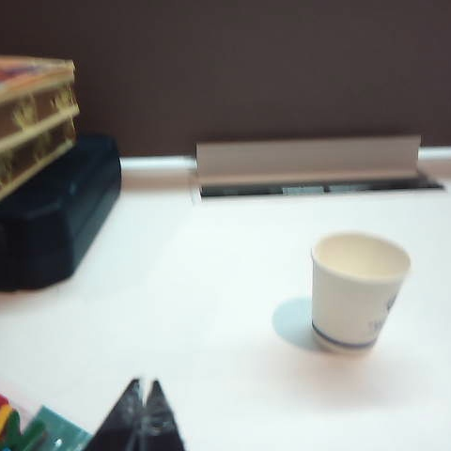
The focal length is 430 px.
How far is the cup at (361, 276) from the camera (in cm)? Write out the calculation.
Actual size ≈ 9.6 cm
Endpoints: (361, 233), (361, 351)
Apparent size = 351 - 233 = 118 px
Depth = focal length · actual size / apparent size = 430 · 9.6 / 118 = 35.0 cm
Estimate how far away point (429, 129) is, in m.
0.730
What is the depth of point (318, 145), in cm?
69.1
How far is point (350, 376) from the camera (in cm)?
33.4
